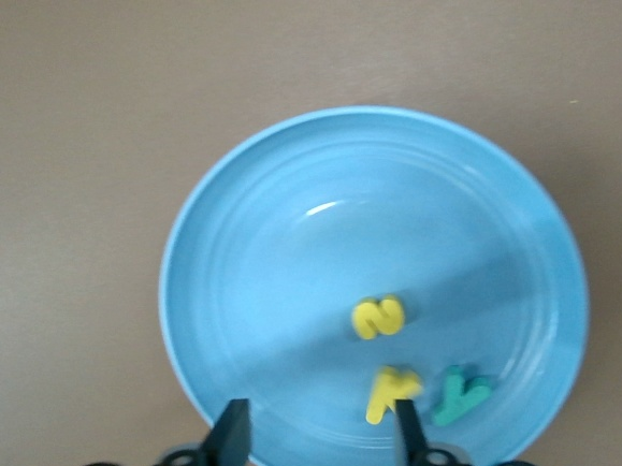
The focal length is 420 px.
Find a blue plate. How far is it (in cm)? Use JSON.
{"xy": [345, 204], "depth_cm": 19.8}
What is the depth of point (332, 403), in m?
0.225
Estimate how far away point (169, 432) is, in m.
0.254
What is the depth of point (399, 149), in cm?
18.3
